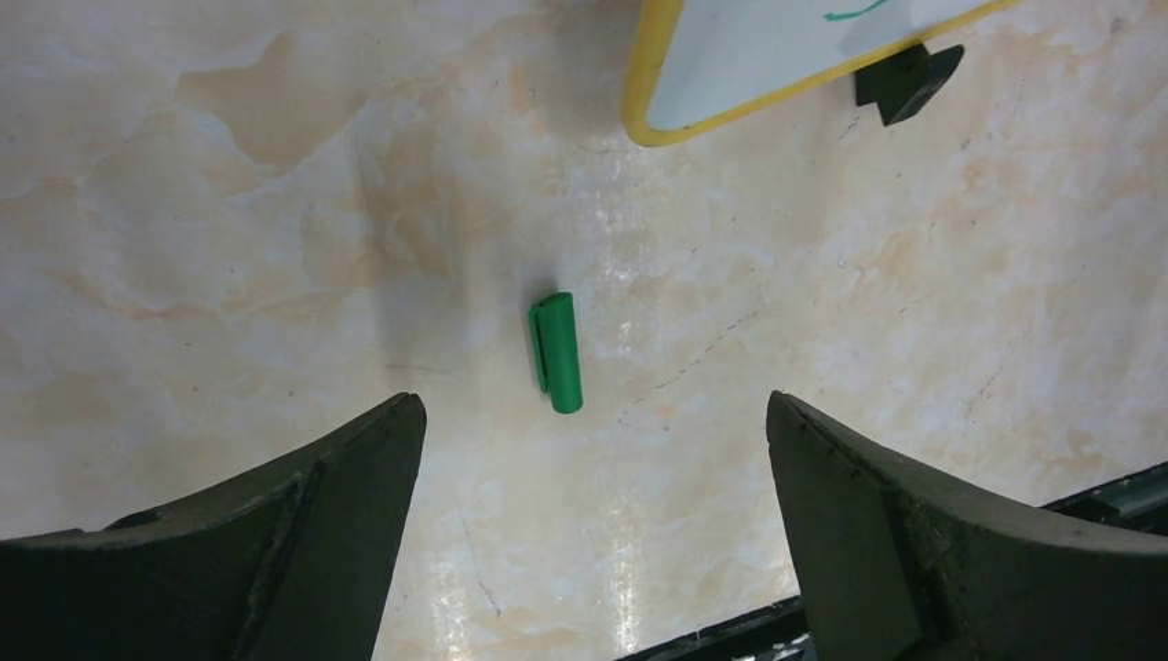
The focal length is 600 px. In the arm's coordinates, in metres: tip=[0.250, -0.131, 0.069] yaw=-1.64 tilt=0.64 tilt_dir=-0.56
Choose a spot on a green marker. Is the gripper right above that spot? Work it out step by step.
Green marker: at (553, 316)
Going straight down, the gripper lands at: (542, 344)
Error right in the image ≈ 0.003 m
Error up in the image ≈ 0.010 m
Image right, in the arm's axes = (cos(yaw), sin(yaw)) = (cos(-1.64), sin(-1.64)) = (-0.069, -0.998)
Image up, in the arm's axes = (-sin(yaw), cos(yaw)) = (0.998, -0.069)
Move = error right × image right + error up × image up = 0.003 × (-0.069, -0.998) + 0.010 × (0.998, -0.069) = (0.010, -0.004) m
Target = tip + move = (0.250, -0.131) + (0.010, -0.004) = (0.260, -0.135) m
Distance to move = √(0.010² + (-0.004)²) = 0.011 m
Lined up (within 0.02 m)? 0.011 < 0.02, so yes
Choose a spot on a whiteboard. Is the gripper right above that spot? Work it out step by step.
Whiteboard: at (727, 54)
Going straight down, the gripper lands at: (542, 344)
Error right in the image ≈ 0.035 m
Error up in the image ≈ 0.084 m
Image right, in the arm's axes = (cos(yaw), sin(yaw)) = (cos(-1.64), sin(-1.64)) = (-0.069, -0.998)
Image up, in the arm's axes = (-sin(yaw), cos(yaw)) = (0.998, -0.069)
Move = error right × image right + error up × image up = 0.035 × (-0.069, -0.998) + 0.084 × (0.998, -0.069) = (0.081, -0.041) m
Target = tip + move = (0.250, -0.131) + (0.081, -0.041) = (0.331, -0.172) m
Distance to move = √(0.081² + (-0.041)²) = 0.091 m
Lined up (within 0.02 m)? 0.091 ≥ 0.02, so no
